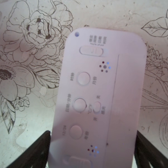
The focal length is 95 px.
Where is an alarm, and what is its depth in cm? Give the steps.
Position in the image: (98, 94)
Edges: (57, 95), (140, 107)
Size in pixels = sqrt((140 - 57)^2 + (107 - 95)^2) = 84 px
Physical size ≈ 7.5 cm
Distance = focal length * physical size / size in pixels = 95 * 7.5 / 84 = 8.5 cm
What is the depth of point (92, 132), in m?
0.08
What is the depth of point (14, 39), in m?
0.14
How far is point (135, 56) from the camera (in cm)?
8.4
